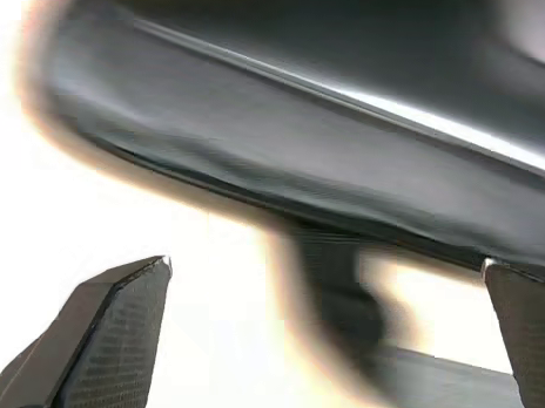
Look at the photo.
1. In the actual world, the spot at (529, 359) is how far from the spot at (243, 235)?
0.097 m.
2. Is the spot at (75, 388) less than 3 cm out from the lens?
Nope.
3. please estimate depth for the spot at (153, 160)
0.162 m.
